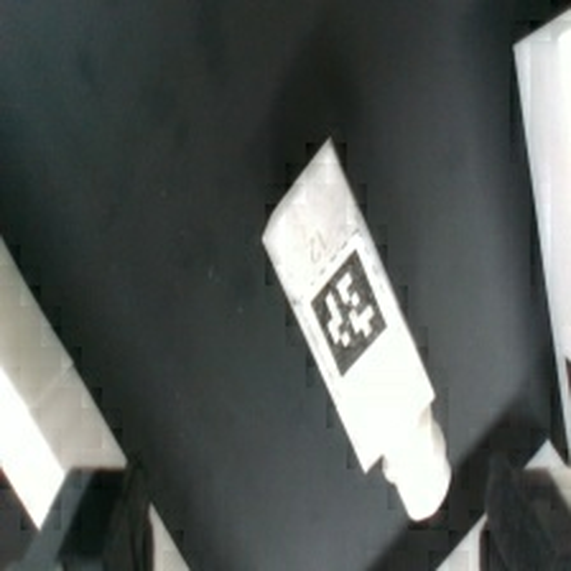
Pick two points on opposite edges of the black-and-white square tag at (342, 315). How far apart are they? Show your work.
Actual size ≈ 2.0 cm
Opposite edges: (320, 325), (376, 302)
Apparent size = √((376 - 320)² + (325 - 302)²) = 61 px
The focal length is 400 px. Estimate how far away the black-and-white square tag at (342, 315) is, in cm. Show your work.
Depth = focal length × actual size / apparent size = 400 × 2.0 / 61 = 13.1 cm
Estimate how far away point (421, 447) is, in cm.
14.7
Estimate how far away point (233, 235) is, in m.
0.171
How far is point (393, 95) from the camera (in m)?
0.158
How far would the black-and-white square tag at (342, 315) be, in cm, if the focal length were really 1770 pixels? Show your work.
Depth = focal length × actual size / apparent size = 1770 × 2.0 / 61 = 58.0 cm
